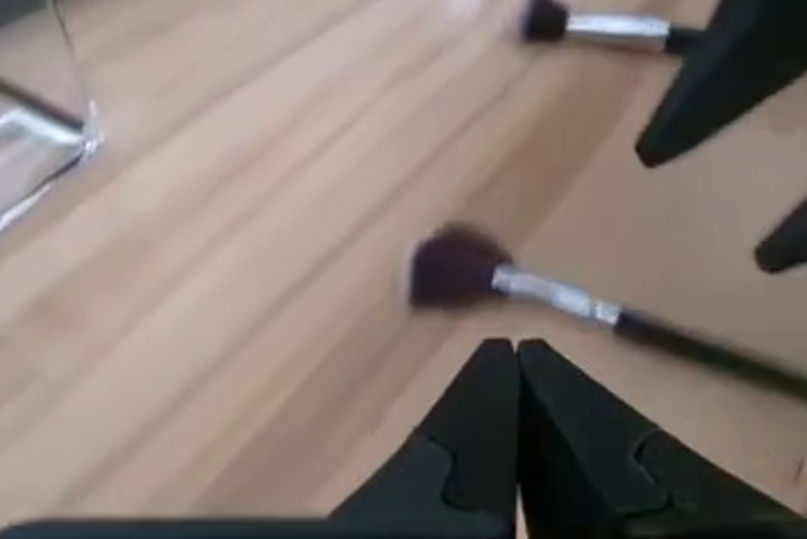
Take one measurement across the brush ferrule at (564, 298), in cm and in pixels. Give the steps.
Real size: about 4.2 cm
Endpoints: (493, 276), (619, 315)
Size in pixels = sqrt((619 - 493)^2 + (315 - 276)^2) = 132 px
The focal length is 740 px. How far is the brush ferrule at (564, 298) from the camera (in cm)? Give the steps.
Depth = focal length * real size / size in pixels = 740 * 4.2 / 132 = 23.5 cm
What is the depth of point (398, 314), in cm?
22.8
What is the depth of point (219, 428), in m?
0.200
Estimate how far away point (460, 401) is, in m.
0.083
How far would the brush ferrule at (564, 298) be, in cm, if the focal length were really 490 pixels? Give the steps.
Depth = focal length * real size / size in pixels = 490 * 4.2 / 132 = 15.6 cm
